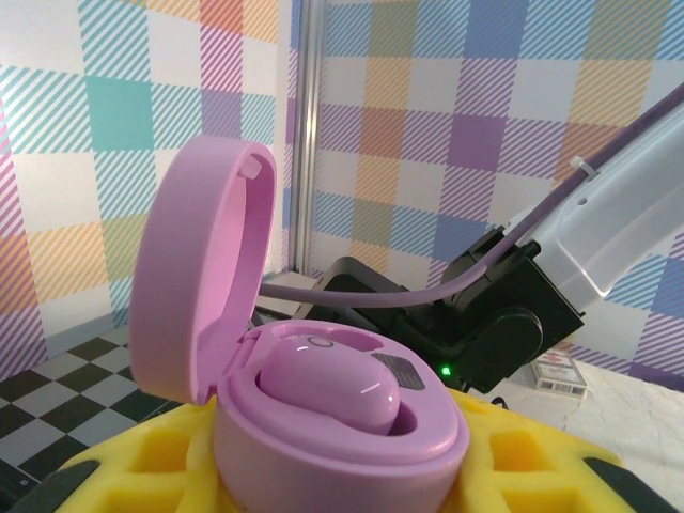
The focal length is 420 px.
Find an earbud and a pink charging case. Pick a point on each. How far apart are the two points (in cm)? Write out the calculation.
Earbud: at (316, 374), depth: about 5.8 cm
Pink charging case: at (289, 459), depth: about 4.9 cm
Offset in the image plane: about 0.8 cm
Depth offset = 5.8 - 4.9 = 0.9 cm
Distance = sqrt(offset in the image plane^2 + depth offset^2) = sqrt(0.8^2 + 0.9^2) = 1.2 cm
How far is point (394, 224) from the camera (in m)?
0.822
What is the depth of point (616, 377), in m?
0.587
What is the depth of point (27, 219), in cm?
46.9
